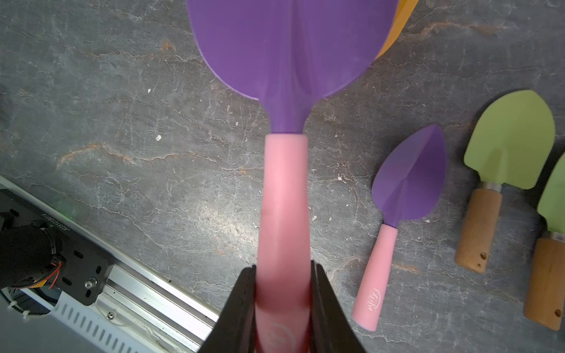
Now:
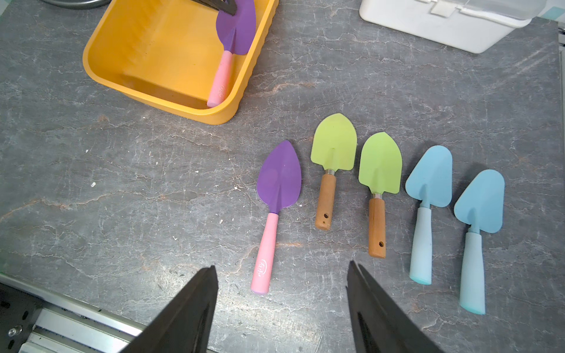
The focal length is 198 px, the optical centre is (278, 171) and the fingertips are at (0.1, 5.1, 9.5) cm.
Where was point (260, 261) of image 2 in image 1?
[372, 290]
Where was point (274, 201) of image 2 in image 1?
[396, 211]
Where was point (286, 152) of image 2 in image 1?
[431, 143]
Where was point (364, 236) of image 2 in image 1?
[512, 283]
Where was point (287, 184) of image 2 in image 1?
[420, 190]
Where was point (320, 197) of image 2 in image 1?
[473, 224]
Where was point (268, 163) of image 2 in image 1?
[398, 156]
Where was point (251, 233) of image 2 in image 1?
[351, 241]
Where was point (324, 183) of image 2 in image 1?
[482, 203]
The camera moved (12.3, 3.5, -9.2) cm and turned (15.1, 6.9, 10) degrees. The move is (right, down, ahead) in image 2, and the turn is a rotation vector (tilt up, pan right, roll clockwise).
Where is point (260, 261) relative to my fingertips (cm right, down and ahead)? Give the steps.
Same point in image 1: (372, 290)
Lens distortion: small
Corrected for the turn = (372, 290) rotated by (-15.1, -6.9, -10) degrees = (387, 344)
Disparity in x = 387 - 260 = 127 px
Pixels from centre = 387 - 278 = 109 px
Depth = (focal length * move right - pixels from centre * move ahead) / disparity = (198 * 12.3 - 109 * (-9.2)) / 127 = (2435.4 - (-1002.8)) / 127 = 3438.2 / 127 = 27.1 cm
Right of the camera ~ -2.4 cm
Down from the camera ~ 11.5 cm
Offset = (right, down, depth) - fingertips = (-2.4, 11.5, 27.1) - (0.1, 5.1, 9.5) = (-2.5, 6.4, 17.6) cm
Between the fingers? no
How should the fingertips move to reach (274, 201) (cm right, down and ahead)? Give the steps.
Same point in image 1: (396, 211)
Lens distortion: small
Corrected for the turn = (396, 211) rotated by (-15.1, -6.9, -10) degrees = (383, 244)
Disparity in x = 383 - 274 = 109 px
Pixels from centre = 383 - 278 = 105 px
Depth = (focal length * move right - pixels from centre * move ahead) / disparity = (198 * 12.3 - 105 * (-9.2)) / 109 = (2435.4 - (-966)) / 109 = 3401.4 / 109 = 31.2 cm
Right of the camera ~ -0.6 cm
Down from the camera ~ 4.5 cm
Offset = (right, down, depth) - fingertips = (-0.6, 4.5, 31.2) - (0.1, 5.1, 9.5) = (-0.7, -0.6, 21.7) cm
Between the fingers? no
